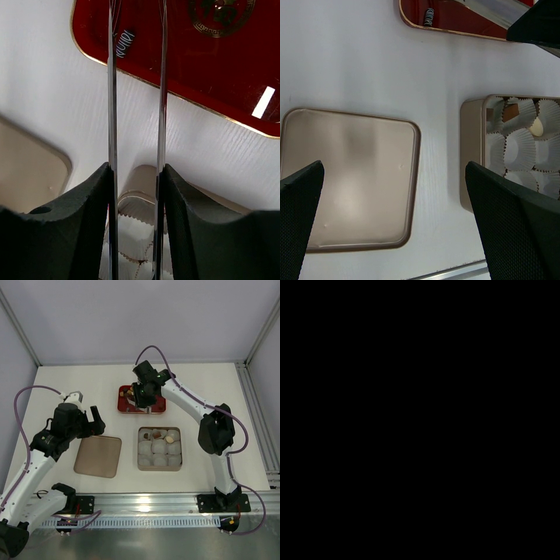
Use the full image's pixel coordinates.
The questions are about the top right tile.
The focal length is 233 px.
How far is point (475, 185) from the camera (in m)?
0.132
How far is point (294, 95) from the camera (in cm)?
29.3
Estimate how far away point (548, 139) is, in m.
0.391
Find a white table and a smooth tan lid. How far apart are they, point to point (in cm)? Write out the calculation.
White table: at (328, 55), depth ≈ 30.4 cm
Smooth tan lid: at (349, 173), depth ≈ 31.7 cm
Difference across the image ≈ 15.9 cm
Depth difference = 31.7 − 30.4 = 1.3 cm
Straight-line distance = √(difference across the image² + depth difference²) = √(15.9² + 1.3²) = 16.0 cm
